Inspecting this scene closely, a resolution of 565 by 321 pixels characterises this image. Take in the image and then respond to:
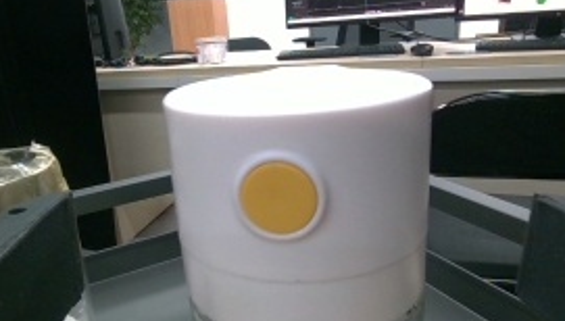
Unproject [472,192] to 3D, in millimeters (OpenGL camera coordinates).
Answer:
(103, -18, -254)

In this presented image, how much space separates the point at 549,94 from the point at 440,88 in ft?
2.33

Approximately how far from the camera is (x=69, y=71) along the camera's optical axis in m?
1.35

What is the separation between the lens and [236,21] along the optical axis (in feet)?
13.58

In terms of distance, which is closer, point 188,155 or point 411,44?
point 188,155

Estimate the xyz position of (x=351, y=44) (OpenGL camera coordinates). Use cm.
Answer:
(26.3, 44.7, -179.4)

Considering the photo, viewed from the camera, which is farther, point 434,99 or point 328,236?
point 434,99

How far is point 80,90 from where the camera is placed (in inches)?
53.62

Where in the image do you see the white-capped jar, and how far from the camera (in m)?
(297, 209), 0.093 m

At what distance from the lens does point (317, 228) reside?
0.09 m

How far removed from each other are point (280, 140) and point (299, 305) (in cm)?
3.6

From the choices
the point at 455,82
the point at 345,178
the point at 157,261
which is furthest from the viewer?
the point at 455,82

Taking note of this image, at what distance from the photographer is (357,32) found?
70.15 inches

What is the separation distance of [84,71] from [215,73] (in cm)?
42.5

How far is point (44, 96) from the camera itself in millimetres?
1379

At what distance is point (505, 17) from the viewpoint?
1535 mm

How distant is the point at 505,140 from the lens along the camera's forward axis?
2.567 ft

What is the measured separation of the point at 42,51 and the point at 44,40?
0.03 meters
